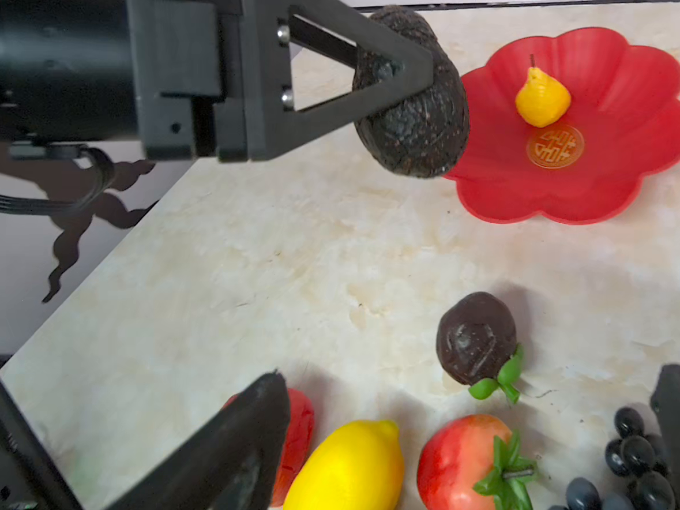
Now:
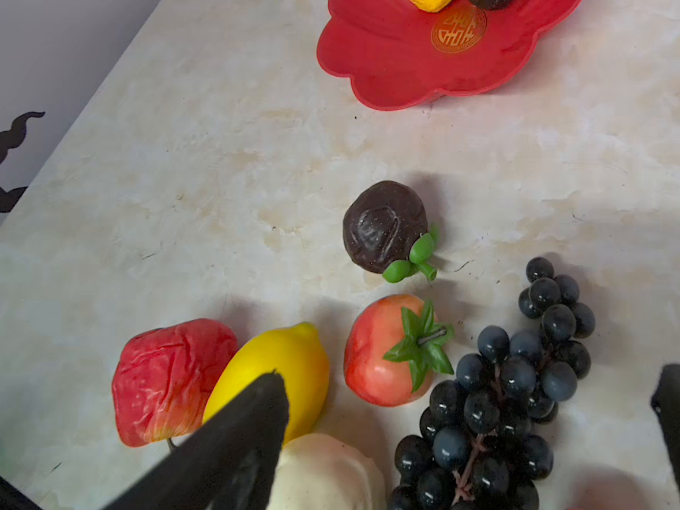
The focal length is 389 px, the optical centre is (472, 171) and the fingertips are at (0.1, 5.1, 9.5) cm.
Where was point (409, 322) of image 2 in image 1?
[499, 453]
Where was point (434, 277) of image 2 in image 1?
[516, 400]
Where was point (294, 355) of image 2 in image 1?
[379, 458]
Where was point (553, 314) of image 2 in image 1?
[650, 483]
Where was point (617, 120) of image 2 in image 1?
out of view
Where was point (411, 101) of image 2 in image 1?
[512, 218]
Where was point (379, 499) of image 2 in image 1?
out of view
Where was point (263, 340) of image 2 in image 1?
[350, 432]
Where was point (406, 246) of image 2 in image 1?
[496, 365]
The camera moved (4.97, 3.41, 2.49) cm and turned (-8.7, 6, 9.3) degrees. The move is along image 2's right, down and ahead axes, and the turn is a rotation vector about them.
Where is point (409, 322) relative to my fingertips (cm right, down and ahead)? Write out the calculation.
Match in image 1: (499, 453)
Lens distortion: small
Without the rotation = (499, 453) rotated by (8.7, -6, -9.3) degrees = (494, 366)
Parallax in x = 494 - 409 = 85 px
Pixels from centre = 494 - 472 = 22 px
Depth = (focal length · move right - pixels from centre · move ahead) / parallax = (389 · 4.97 - 22 · 2.49) / 85 = (1933.33 - 54.78) / 85 = 1878.55 / 85 = 22.1 cm
Right of the camera ≈ -3.6 cm
Down from the camera ≈ 8.0 cm
Offset = (right, down, depth) - fingertips = (-3.6, 8.0, 22.1) - (0.1, 5.1, 9.5) = (-3.7, 2.9, 12.6) cm
Between the fingers? no
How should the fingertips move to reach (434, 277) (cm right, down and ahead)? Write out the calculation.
Match in image 1: (516, 400)
Lens distortion: small
Without the rotation = (516, 400) rotated by (8.7, -6, -9.3) degrees = (502, 319)
Parallax in x = 502 - 434 = 68 px
Pixels from centre = 502 - 472 = 30 px
Depth = (focal length · move right - pixels from centre · move ahead) / parallax = (389 · 4.97 - 30 · 2.49) / 68 = (1933.33 - 74.7) / 68 = 1858.63 / 68 = 27.3 cm
Right of the camera ≈ -2.7 cm
Down from the camera ≈ 7.0 cm
Offset = (right, down, depth) - fingertips = (-2.7, 7.0, 27.3) - (0.1, 5.1, 9.5) = (-2.8, 1.9, 17.8) cm
Between the fingers? no
